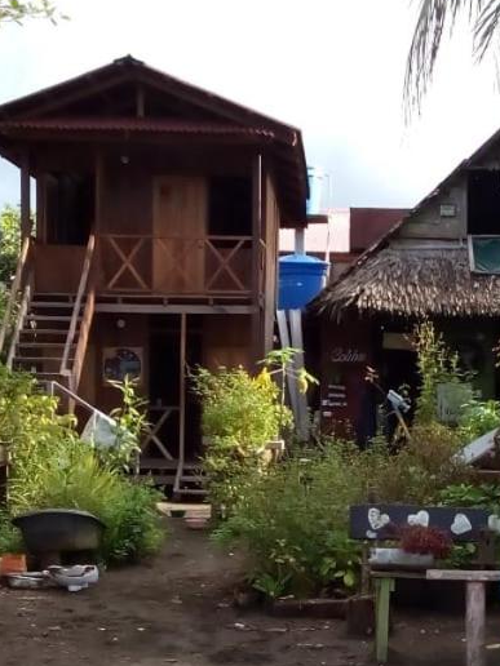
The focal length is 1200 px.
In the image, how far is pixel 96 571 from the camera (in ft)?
31.7

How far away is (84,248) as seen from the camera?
18.4 meters

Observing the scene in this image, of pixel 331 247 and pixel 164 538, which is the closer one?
pixel 164 538

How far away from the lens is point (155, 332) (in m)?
19.6

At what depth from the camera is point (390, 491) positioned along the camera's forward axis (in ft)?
28.6

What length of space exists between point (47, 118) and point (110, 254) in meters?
2.13

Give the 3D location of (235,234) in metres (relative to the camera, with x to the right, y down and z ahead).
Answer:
(-0.21, -1.57, 20.17)

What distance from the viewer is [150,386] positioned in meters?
19.4

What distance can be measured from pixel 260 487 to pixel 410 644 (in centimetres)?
213

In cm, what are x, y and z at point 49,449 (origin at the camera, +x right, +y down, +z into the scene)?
(-188, 111, 1146)

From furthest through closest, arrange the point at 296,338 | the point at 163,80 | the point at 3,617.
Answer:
the point at 296,338 → the point at 163,80 → the point at 3,617

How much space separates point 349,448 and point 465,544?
2.42 m

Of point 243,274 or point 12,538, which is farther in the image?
point 243,274

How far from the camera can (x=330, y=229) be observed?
3198 cm

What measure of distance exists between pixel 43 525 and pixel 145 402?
472 cm

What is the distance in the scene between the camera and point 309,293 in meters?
23.3

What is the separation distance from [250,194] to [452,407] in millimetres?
8788

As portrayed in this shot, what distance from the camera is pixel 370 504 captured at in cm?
769

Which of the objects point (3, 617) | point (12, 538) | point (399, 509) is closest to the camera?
point (399, 509)

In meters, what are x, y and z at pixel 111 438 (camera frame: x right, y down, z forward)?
(-1.44, 1.11, 12.71)

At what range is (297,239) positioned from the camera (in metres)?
27.3

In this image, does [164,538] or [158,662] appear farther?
[164,538]

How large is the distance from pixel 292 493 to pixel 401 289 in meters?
9.04
